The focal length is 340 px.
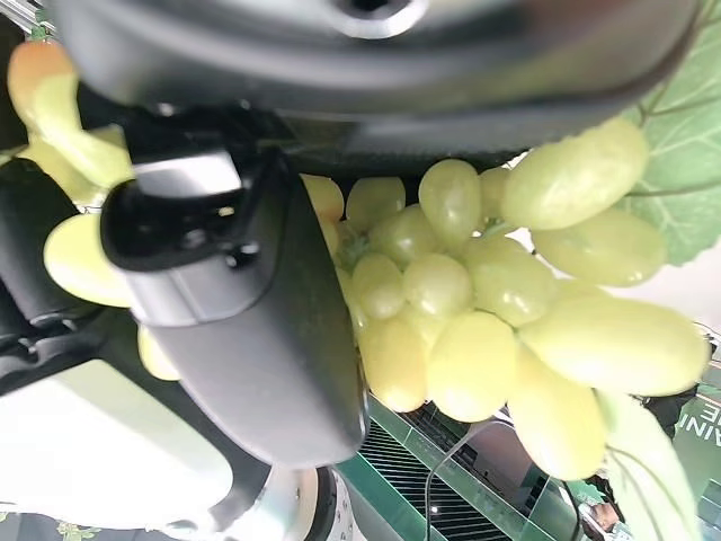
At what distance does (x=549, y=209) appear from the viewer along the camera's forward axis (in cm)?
8.5

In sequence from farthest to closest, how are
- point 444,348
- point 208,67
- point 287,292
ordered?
point 444,348, point 287,292, point 208,67

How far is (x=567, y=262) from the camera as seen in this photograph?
0.095 m

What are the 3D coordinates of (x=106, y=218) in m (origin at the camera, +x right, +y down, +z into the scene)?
(-0.043, -0.011, 0.058)

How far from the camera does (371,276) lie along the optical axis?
11.0cm

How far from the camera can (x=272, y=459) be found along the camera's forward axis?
0.098m

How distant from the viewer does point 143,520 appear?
14.0 centimetres

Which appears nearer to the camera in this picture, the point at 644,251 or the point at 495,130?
the point at 495,130

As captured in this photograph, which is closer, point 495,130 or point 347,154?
point 495,130

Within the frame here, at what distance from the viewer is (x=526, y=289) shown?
9.3 centimetres

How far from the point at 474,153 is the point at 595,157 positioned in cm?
2.6

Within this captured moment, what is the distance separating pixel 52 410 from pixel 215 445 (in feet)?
0.174

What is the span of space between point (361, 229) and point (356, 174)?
0.020 meters

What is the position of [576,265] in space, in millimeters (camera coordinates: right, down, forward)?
(60, -4, 94)

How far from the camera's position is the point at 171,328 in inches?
2.39

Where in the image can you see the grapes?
(484, 306)

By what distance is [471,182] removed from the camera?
0.100 m

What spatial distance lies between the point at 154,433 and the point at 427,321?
9.5 cm
